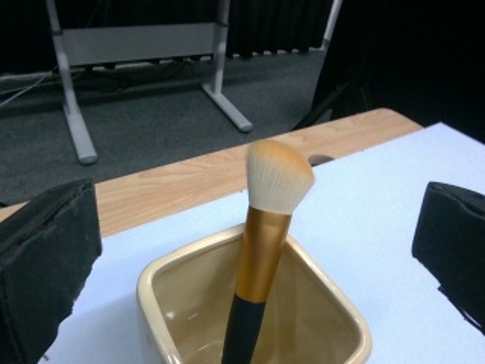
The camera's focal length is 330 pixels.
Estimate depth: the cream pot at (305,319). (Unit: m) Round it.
I'd estimate 0.18 m.
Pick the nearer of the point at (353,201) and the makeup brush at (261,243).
I'd say the makeup brush at (261,243).
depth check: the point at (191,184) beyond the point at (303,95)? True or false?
false
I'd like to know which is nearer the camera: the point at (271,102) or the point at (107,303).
It looks like the point at (107,303) is nearer.
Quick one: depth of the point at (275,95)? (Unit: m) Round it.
Estimated at 1.96 m.
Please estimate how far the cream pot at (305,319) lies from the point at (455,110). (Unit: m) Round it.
1.15 m
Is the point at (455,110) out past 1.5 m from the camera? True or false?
false
